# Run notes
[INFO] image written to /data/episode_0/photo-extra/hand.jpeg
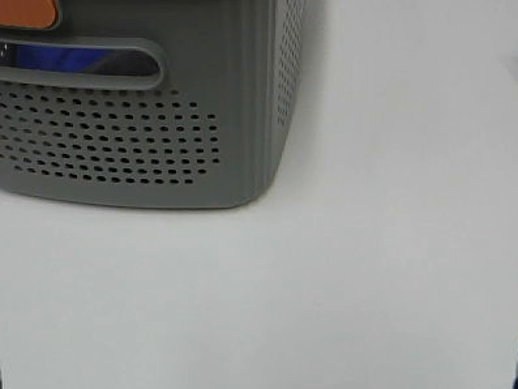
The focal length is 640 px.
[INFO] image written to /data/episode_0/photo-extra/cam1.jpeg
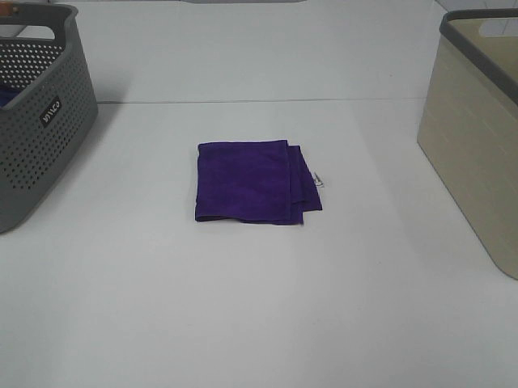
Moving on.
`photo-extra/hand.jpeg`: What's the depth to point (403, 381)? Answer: Looks like 0.372 m.
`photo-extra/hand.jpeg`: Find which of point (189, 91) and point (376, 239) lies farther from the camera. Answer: Point (376, 239), I'd say.
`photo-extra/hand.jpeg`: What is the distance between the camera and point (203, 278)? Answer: Approximately 0.423 m.
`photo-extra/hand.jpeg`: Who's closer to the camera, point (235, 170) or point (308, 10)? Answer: Closer: point (235, 170)
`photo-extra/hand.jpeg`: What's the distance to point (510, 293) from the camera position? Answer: Roughly 0.408 m.
